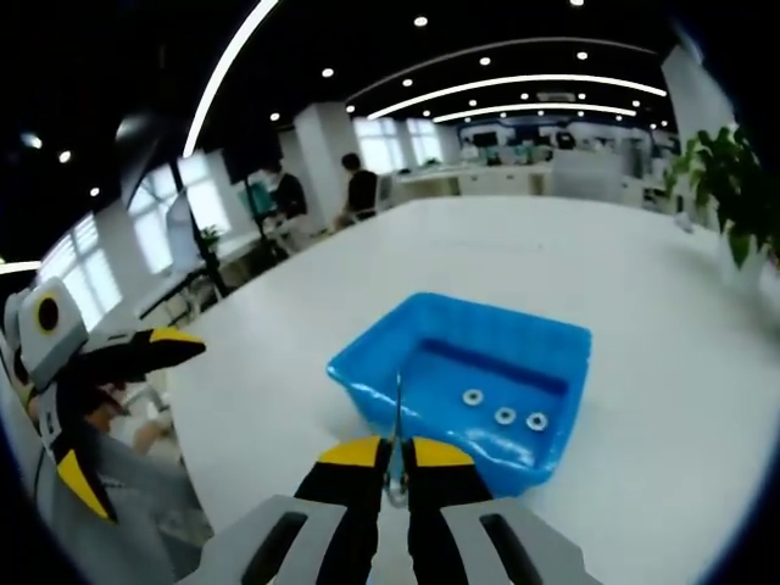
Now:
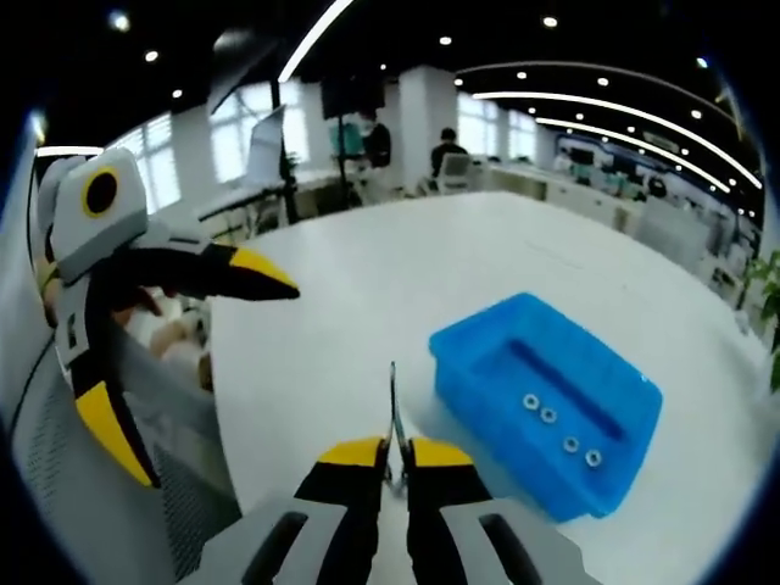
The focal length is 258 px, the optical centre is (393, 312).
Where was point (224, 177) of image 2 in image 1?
[157, 266]
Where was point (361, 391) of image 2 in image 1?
[298, 430]
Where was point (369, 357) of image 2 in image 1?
[300, 398]
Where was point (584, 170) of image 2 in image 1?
[491, 151]
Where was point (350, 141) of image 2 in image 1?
[260, 200]
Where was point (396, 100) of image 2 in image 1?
[296, 146]
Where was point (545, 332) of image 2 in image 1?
[448, 321]
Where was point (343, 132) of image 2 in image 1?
[251, 193]
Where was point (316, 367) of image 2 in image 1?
[259, 420]
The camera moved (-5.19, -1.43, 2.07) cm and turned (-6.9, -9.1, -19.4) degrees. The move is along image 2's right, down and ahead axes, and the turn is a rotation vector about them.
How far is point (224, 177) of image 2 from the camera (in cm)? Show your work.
In image 1: (157, 266)
Lens distortion: too large to triangulate
Depth by eye ~ 263.6 cm
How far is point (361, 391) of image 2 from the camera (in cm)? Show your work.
In image 1: (298, 430)
Lens distortion: too large to triangulate
Depth by eye ~ 20.7 cm
